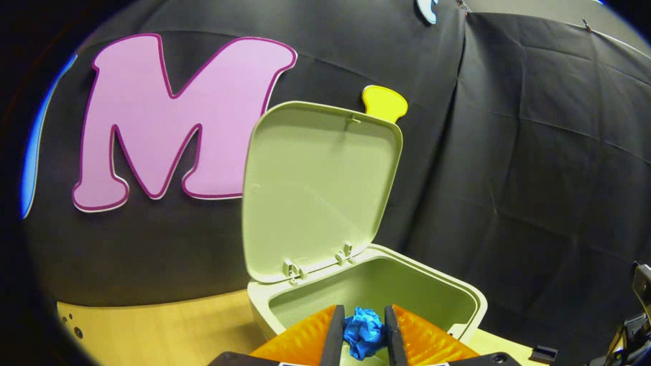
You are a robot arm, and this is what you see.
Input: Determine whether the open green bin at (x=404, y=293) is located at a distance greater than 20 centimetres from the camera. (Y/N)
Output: Y
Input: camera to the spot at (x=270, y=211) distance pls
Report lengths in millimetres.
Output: 210
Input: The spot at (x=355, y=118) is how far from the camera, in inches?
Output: 9.3
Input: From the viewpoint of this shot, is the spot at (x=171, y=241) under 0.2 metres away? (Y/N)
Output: N
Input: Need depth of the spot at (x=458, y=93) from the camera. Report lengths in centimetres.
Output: 72.8
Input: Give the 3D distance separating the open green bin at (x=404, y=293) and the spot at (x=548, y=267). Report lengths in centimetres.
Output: 79.5
